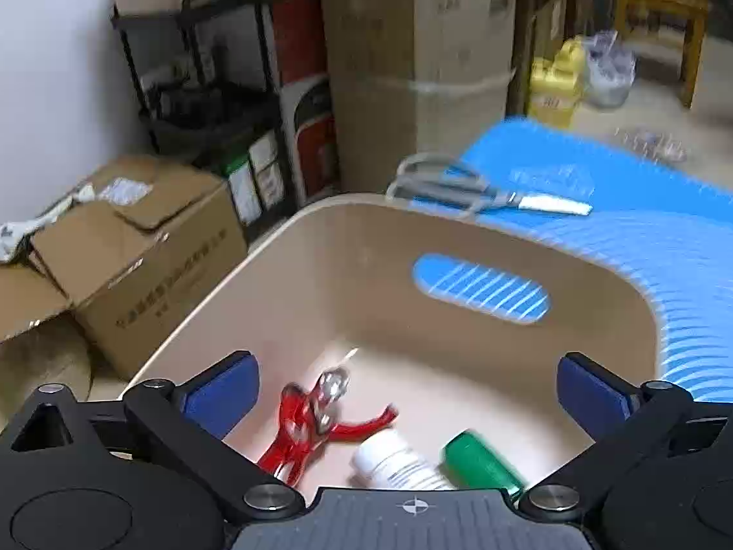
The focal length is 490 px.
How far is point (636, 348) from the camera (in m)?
0.213
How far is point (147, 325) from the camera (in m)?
0.811
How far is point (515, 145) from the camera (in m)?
0.547
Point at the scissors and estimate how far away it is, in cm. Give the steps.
Location: (437, 178)
Edge pixels: (396, 172), (588, 213)
Size in pixels = sqrt((588 - 396)^2 + (213 - 172)^2) = 196 px
Actual size ≈ 19.7 cm
Depth = focal length * actual size / size in pixels = 490 * 19.7 / 196 = 49.2 cm
